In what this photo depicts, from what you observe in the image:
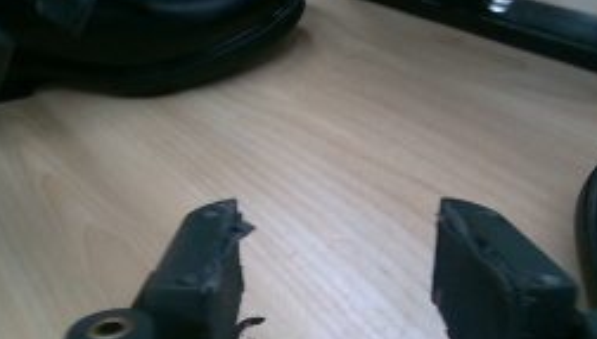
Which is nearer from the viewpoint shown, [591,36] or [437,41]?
[591,36]

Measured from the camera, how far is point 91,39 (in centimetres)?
31.0

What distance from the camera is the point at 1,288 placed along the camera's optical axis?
0.811 ft

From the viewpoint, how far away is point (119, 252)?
0.25 meters

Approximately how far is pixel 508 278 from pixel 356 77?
0.785 feet

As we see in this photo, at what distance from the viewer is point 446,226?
0.303 feet

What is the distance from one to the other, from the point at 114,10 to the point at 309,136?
0.13m

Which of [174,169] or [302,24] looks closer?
[174,169]

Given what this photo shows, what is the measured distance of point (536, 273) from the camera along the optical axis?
0.236 ft

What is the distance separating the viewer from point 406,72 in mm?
295

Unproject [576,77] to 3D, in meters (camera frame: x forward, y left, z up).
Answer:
(0.266, -0.142, 0.047)

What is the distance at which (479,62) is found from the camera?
0.29 m

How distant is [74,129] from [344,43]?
0.17 meters

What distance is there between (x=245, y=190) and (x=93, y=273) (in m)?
0.08

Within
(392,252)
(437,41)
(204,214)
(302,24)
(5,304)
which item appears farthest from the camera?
(302,24)

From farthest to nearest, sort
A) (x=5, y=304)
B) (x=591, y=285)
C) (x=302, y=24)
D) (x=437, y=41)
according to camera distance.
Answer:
1. (x=302, y=24)
2. (x=437, y=41)
3. (x=5, y=304)
4. (x=591, y=285)

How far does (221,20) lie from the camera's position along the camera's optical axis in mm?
299

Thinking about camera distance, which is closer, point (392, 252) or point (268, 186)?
point (392, 252)

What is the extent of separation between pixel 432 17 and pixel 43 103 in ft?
0.85

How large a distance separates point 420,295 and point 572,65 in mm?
157

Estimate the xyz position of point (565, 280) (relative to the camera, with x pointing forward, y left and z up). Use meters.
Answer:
(0.070, -0.037, -0.015)

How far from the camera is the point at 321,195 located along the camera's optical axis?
0.25 metres

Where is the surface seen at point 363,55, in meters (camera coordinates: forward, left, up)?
(0.314, -0.039, 0.067)
